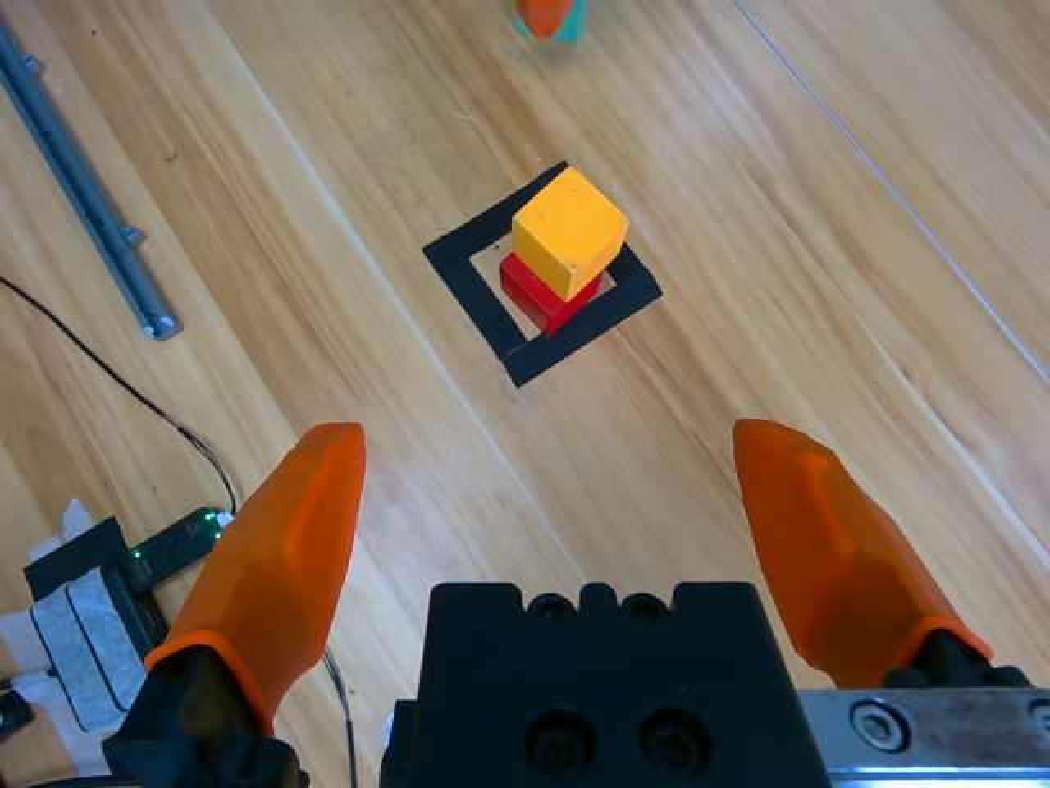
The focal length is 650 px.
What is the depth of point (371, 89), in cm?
39.8
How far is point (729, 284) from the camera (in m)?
0.377
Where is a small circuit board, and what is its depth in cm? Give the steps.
Pixel: (156, 550)
Endpoints: (166, 527), (189, 565)
Span in pixels = √((189 - 166)² + (565 - 527)²) = 44 px
Physical span ≈ 2.5 cm
Distance from the camera = focal length · physical span / span in pixels = 650 · 2.5 / 44 = 36.9 cm
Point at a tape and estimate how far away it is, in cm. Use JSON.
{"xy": [488, 319], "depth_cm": 37.4}
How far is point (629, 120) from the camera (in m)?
0.395
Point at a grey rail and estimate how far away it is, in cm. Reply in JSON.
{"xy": [82, 183], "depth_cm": 37.4}
